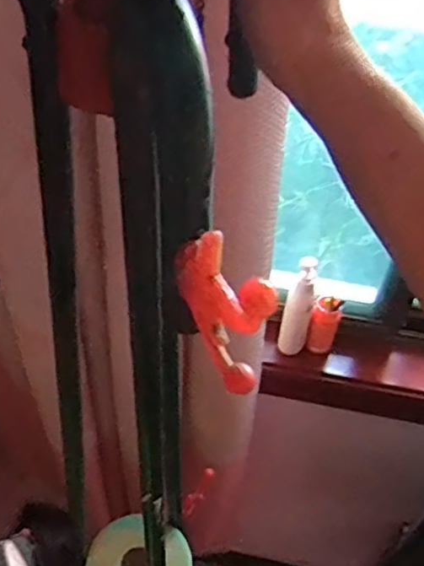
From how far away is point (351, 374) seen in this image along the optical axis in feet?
3.729

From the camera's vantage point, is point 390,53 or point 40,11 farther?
point 390,53

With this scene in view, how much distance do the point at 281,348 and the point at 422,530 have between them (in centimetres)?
40.2

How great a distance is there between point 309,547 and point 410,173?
64.11 inches

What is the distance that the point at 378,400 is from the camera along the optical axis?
1.139 metres

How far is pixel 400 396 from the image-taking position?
1.117 m

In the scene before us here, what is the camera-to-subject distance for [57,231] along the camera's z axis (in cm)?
36.8

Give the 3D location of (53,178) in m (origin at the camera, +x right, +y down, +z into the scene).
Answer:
(-0.085, -0.056, 0.338)

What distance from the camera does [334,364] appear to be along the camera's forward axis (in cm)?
114.5

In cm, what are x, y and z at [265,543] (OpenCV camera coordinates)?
(15.3, 75.0, 174.6)

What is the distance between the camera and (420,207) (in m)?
0.319

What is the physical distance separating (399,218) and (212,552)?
1.704m

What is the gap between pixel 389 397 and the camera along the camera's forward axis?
112.6 centimetres

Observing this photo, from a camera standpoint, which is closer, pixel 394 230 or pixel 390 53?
pixel 394 230

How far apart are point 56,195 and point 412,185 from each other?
7.38 inches

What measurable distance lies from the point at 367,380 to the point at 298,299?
0.208 metres

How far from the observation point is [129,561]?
74.4cm

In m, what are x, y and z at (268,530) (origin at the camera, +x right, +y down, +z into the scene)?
(0.161, 0.700, 1.723)

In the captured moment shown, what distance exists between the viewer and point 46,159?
32.9 centimetres

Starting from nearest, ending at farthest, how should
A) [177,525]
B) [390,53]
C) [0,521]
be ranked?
[177,525] → [0,521] → [390,53]

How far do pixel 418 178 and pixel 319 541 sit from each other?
160.0cm

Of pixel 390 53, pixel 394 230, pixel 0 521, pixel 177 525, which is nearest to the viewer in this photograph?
pixel 394 230

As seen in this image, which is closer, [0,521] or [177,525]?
[177,525]
